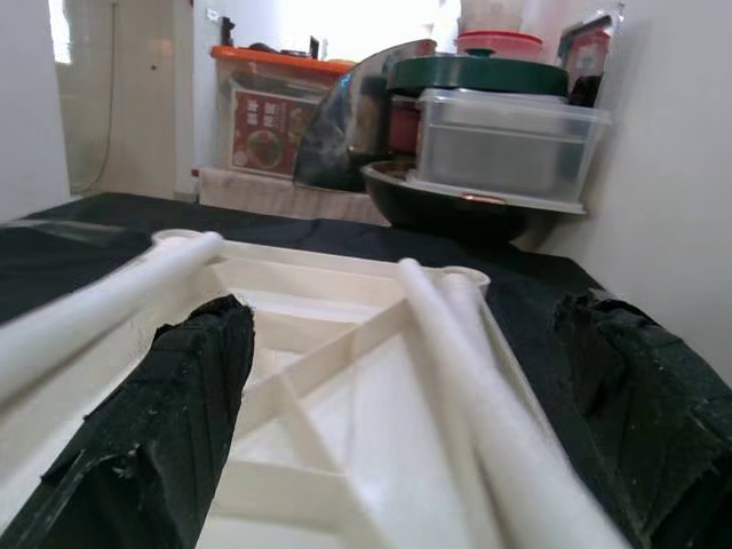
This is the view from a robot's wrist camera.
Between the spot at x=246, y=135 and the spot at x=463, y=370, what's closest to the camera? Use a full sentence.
Measured from the camera, the closer of the spot at x=246, y=135 and the spot at x=463, y=370 is the spot at x=463, y=370.
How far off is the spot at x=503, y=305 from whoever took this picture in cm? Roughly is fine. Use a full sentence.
The depth of the spot at x=503, y=305 is 52 cm.
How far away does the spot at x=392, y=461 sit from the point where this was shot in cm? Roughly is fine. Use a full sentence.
The picture puts the spot at x=392, y=461 at a depth of 27 cm.
